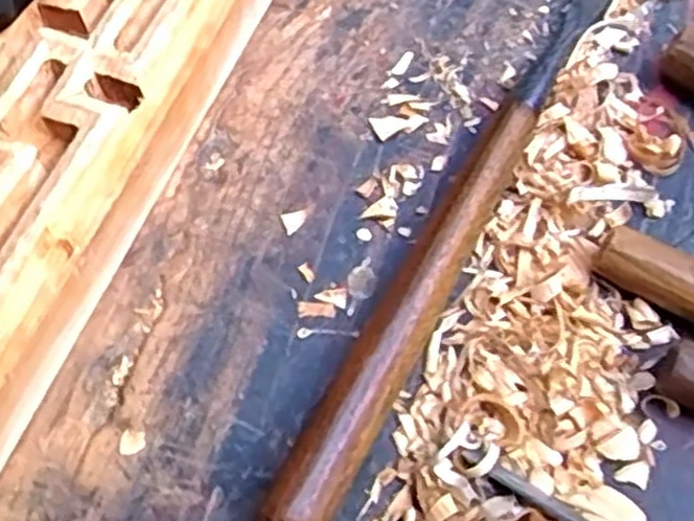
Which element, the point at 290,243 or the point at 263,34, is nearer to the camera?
the point at 290,243

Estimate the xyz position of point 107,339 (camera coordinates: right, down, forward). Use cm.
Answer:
(-7.1, 2.3, 23.7)

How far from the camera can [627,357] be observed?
23.7cm

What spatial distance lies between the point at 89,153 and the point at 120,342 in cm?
5.6

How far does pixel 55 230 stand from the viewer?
8.83 inches

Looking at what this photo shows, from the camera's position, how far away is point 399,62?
0.934 feet

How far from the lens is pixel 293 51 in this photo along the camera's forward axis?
11.29 inches

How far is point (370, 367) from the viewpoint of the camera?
21.4 centimetres

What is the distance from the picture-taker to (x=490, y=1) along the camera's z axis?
300 mm

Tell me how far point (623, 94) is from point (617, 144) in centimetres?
2.2

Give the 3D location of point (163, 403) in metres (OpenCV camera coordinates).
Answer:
(-0.052, 0.040, 0.229)

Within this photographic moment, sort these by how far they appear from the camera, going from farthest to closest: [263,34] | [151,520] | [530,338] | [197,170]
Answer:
[263,34]
[197,170]
[530,338]
[151,520]

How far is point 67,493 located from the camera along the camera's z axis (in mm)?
217

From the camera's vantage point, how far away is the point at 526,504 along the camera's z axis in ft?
0.706

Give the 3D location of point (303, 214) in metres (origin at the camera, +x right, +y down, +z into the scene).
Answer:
(-0.014, -0.014, 0.255)

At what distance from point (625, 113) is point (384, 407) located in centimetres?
13.7

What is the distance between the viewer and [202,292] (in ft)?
0.799

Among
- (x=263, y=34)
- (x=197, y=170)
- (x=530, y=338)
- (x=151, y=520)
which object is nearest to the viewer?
(x=151, y=520)

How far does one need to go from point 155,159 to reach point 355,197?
0.064m

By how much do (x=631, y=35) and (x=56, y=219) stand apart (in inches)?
8.23

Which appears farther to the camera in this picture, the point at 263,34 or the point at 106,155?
the point at 263,34

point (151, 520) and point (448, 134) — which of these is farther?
point (448, 134)
